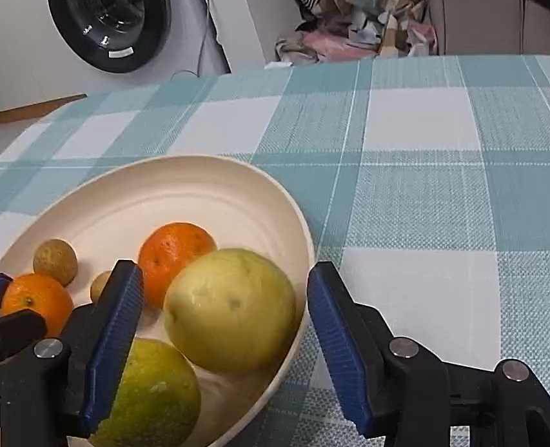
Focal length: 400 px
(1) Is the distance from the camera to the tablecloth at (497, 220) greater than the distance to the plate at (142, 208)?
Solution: Nope
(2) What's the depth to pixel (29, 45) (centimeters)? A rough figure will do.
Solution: 134 cm
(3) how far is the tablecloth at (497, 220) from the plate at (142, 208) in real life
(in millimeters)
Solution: 207 mm
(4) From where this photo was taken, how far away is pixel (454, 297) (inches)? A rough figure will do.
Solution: 6 in
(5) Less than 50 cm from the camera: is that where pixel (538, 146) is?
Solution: Yep
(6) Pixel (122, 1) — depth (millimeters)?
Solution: 1232 mm
